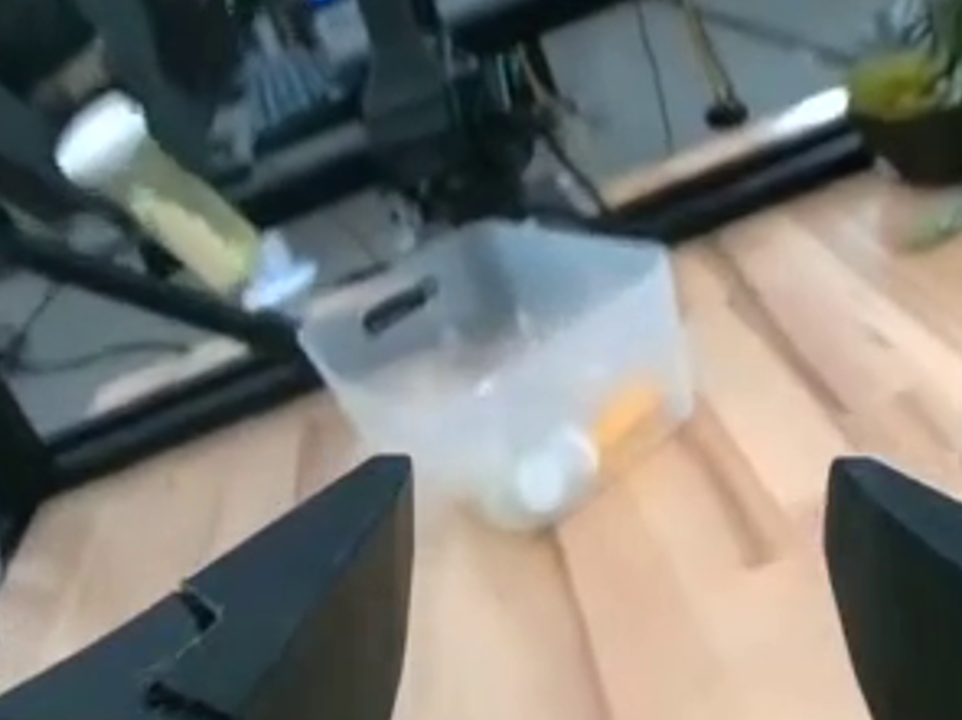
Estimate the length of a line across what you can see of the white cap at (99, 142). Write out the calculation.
Physical size ≈ 3.1 cm
Opposite edges: (66, 176), (137, 105)
Apparent size = √((137 − 66)² + (176 − 105)²) = 100 px
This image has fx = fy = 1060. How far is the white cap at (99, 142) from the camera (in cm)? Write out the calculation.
Distance from the camera = focal length × physical size ÷ apparent size = 1060 × 3.1 ÷ 100 = 32.9 cm
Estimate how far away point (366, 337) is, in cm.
58.0
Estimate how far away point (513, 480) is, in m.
0.474
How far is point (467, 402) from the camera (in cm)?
45.1
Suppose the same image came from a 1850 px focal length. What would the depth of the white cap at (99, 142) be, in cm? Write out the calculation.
Distance from the camera = focal length × physical size ÷ apparent size = 1850 × 3.1 ÷ 100 = 57.4 cm
